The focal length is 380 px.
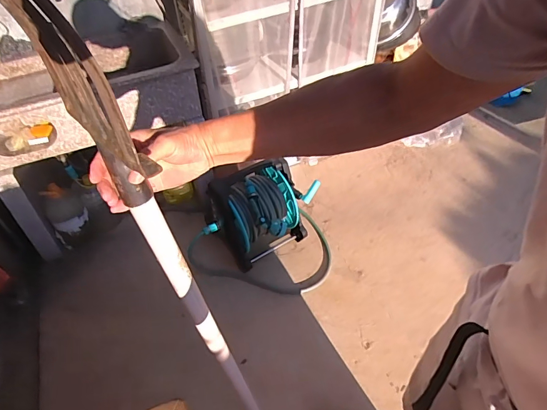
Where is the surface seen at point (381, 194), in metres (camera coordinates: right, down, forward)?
(0.449, -0.046, 1.641)

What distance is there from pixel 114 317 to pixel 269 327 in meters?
0.61

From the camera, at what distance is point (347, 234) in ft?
5.14

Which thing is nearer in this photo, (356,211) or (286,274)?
(286,274)

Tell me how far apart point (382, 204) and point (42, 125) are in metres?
1.38

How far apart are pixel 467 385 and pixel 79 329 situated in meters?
1.31

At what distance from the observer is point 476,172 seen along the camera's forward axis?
5.736 ft

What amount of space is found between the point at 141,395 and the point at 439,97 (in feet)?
4.22

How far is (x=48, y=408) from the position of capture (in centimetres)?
114.2

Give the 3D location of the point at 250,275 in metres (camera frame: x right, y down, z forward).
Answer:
(-0.090, 0.269, 1.437)

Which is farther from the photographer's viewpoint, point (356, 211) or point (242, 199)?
point (356, 211)

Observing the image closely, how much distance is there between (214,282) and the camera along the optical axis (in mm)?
1432

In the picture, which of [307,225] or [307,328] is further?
[307,225]

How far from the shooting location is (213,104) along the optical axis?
4.925 feet

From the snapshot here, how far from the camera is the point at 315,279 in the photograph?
4.713 ft

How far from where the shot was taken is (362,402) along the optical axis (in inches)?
43.18

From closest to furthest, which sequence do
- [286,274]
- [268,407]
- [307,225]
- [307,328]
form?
[268,407]
[307,328]
[286,274]
[307,225]

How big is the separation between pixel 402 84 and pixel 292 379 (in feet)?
3.39

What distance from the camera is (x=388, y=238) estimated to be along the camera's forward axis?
5.080ft

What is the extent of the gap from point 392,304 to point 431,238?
349mm

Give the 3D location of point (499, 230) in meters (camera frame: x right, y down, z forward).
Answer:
(0.868, 0.100, 1.547)

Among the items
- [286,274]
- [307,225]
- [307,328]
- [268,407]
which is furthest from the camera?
[307,225]

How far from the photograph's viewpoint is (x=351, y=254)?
1.50 metres
